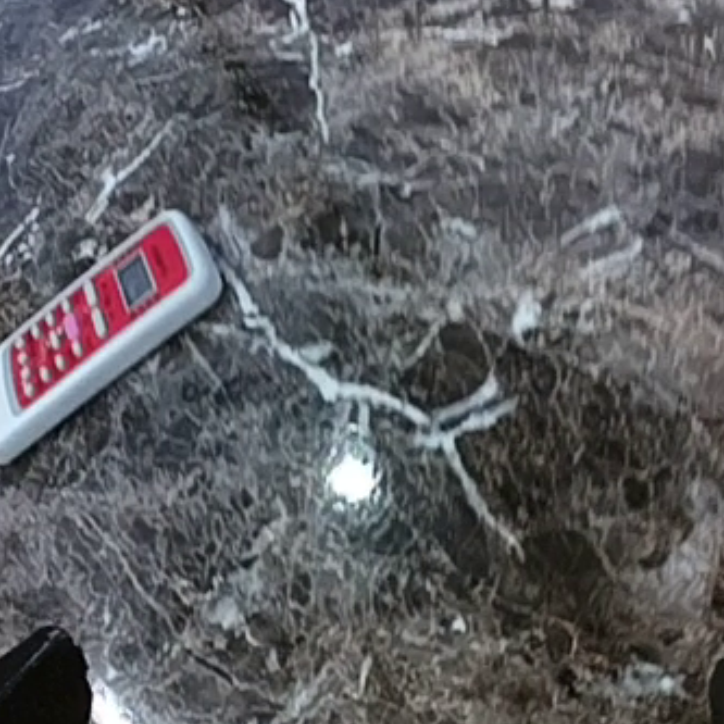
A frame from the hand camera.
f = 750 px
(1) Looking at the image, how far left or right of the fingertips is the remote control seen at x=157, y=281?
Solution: Should be 9.9 centimeters left.
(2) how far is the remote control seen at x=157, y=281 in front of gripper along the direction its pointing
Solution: The remote control seen at x=157, y=281 is 20.2 centimeters ahead.
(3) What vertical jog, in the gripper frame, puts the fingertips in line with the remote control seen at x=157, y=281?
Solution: The gripper should go 2.8 centimeters down.
